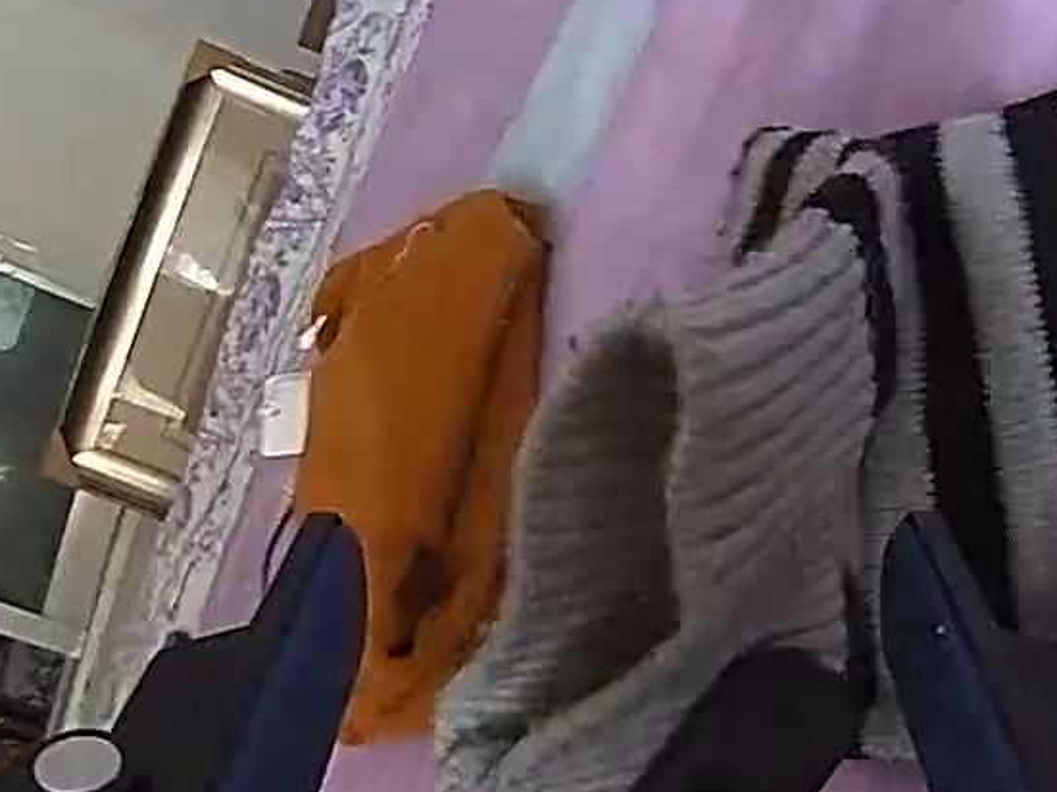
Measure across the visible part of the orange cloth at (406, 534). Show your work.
Real size ~ 20.7 cm
Edges: (385, 737), (440, 207)
Size in the image = sqrt((440 - 385)**2 + (737 - 207)**2) = 533 px
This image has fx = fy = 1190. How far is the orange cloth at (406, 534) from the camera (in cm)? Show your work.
Depth = focal length * real size / size in the image = 1190 * 20.7 / 533 = 46.2 cm
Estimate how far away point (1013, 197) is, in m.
0.233
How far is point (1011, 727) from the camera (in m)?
0.084
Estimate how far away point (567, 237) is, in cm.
43.1
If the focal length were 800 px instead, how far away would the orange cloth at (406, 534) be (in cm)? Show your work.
Depth = focal length * real size / size in the image = 800 * 20.7 / 533 = 31.1 cm
